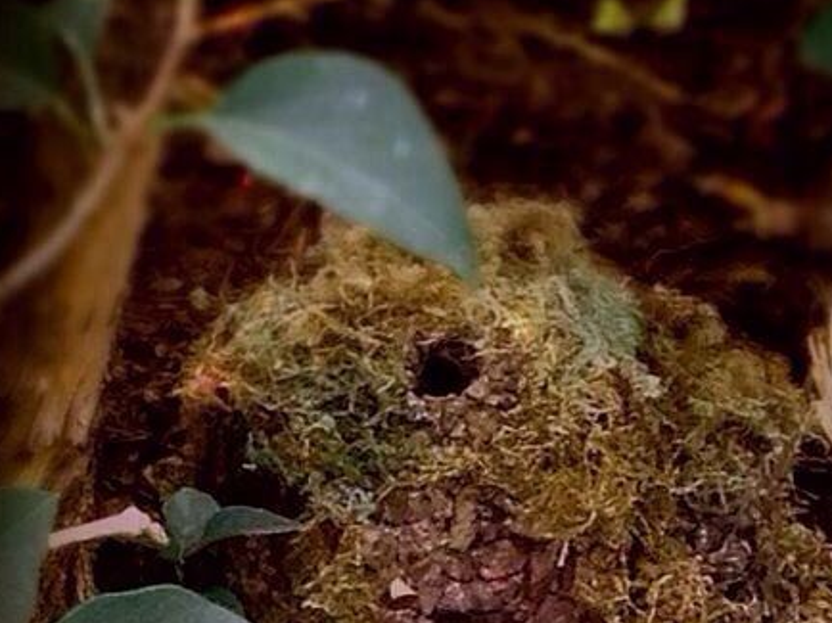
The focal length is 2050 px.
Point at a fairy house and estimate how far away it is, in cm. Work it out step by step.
Location: (514, 489)
Edges: (192, 363), (831, 610)
Size in pixels = √((831 − 192)² + (610 − 363)²) = 685 px
Physical size ≈ 20.8 cm
Depth = focal length × physical size / size in pixels = 2050 × 20.8 / 685 = 62.2 cm
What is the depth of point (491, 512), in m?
0.624
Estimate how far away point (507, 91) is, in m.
0.400
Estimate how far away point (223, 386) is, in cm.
61.5
